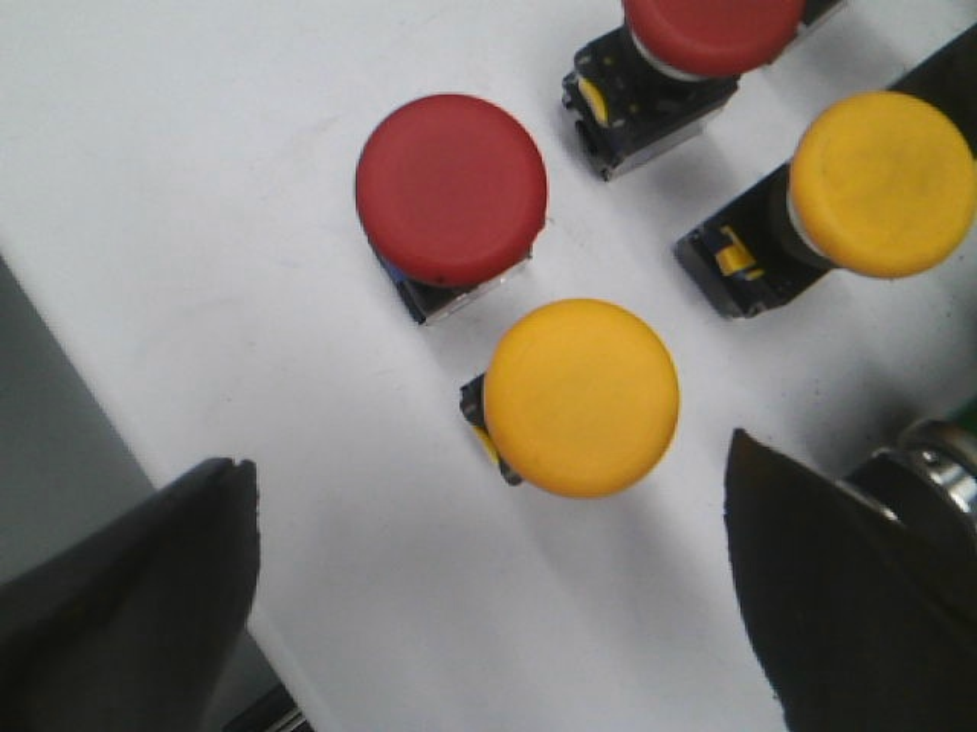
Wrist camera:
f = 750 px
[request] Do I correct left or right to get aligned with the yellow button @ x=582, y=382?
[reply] right
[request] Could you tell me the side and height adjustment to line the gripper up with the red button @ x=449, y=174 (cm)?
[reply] 0.7 centimetres to the left, 4.9 centimetres up
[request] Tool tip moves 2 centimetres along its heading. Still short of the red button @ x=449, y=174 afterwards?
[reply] yep
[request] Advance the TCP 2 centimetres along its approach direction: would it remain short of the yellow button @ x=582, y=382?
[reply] yep
